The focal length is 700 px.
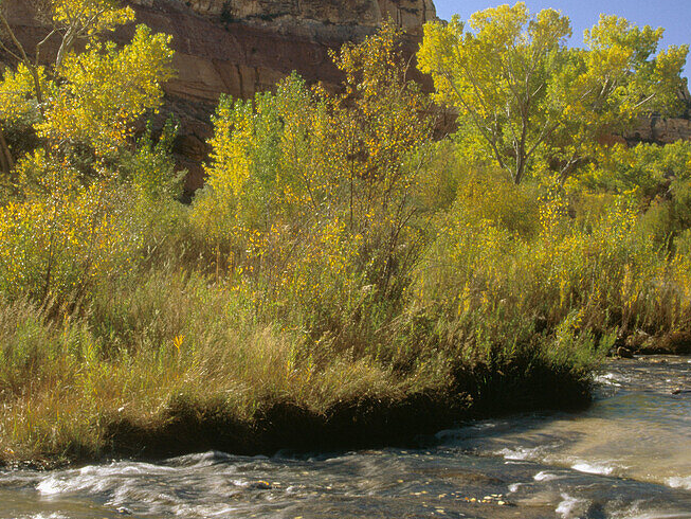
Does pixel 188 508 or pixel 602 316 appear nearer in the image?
pixel 188 508

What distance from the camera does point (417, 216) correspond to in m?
9.68

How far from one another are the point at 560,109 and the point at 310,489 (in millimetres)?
30808

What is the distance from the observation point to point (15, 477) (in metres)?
4.61

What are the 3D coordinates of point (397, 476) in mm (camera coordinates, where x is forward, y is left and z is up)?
(5331, -385, -1634)

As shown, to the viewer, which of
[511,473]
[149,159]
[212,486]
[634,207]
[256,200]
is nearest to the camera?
[212,486]

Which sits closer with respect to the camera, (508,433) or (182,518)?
(182,518)

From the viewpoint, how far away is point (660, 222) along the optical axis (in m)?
31.5

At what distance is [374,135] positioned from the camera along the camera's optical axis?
29.3ft

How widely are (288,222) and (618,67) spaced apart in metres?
26.9

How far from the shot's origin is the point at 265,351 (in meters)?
6.59

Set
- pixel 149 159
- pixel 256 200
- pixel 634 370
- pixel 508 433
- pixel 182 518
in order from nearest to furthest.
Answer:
1. pixel 182 518
2. pixel 508 433
3. pixel 634 370
4. pixel 256 200
5. pixel 149 159

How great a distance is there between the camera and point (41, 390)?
232 inches

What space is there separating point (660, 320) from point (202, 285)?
857 cm

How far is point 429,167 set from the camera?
10.1 meters

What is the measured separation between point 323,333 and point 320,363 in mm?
506

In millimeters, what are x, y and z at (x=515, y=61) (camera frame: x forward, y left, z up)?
(31636, -7621, 8881)

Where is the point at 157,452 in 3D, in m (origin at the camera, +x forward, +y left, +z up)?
(5.54, 1.51, -1.55)

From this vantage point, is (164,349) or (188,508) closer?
(188,508)

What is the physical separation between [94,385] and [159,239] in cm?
804

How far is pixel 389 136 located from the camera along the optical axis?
347 inches

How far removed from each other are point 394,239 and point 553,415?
2.73 m

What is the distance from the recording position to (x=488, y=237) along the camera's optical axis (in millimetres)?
14004
